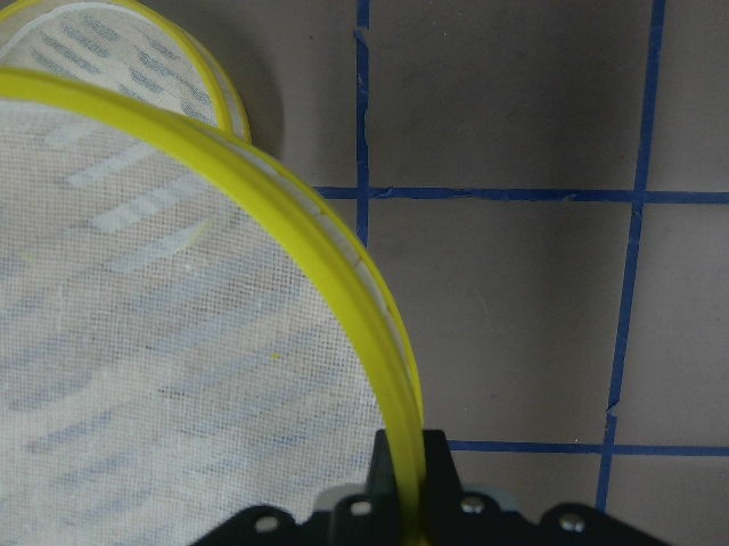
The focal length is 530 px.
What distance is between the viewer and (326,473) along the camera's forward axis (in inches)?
6.39

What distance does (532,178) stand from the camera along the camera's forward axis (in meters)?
0.454

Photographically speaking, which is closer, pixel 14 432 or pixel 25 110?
pixel 25 110

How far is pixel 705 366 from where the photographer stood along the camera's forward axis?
48.2 centimetres

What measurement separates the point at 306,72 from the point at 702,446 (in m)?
0.498

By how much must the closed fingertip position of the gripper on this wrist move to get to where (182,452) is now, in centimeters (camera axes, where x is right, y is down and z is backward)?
(-7.0, -0.1, -0.6)

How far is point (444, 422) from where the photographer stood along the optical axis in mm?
503

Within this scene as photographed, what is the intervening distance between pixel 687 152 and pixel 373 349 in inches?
17.07

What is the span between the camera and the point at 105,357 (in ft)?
0.537

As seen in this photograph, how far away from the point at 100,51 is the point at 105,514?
0.372 meters

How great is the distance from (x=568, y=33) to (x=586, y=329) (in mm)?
253

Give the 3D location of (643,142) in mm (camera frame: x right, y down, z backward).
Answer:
(232, -110, -444)

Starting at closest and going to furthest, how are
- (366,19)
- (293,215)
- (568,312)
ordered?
1. (293,215)
2. (366,19)
3. (568,312)

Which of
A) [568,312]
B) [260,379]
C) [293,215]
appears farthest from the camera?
[568,312]

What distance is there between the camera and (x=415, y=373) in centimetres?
16.7

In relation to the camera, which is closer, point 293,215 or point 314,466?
point 293,215

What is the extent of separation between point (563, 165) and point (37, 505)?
0.426m

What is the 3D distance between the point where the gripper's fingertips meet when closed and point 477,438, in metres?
0.371

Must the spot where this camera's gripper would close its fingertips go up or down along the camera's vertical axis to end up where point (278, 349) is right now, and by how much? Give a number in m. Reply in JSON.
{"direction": "up", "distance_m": 0.035}

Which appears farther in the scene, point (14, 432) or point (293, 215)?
point (14, 432)

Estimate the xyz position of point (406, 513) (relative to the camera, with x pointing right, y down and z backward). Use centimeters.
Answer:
(0.9, 5.8, -12.8)

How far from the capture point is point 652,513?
1.686ft

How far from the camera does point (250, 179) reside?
0.404 feet

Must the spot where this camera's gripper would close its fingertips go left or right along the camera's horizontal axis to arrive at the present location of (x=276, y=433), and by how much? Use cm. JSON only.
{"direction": "left", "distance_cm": 4.0}

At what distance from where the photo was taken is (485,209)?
0.461 metres

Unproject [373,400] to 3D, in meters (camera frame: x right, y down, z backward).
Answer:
(0.002, 0.037, -0.154)

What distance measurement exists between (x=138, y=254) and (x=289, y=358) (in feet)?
0.179
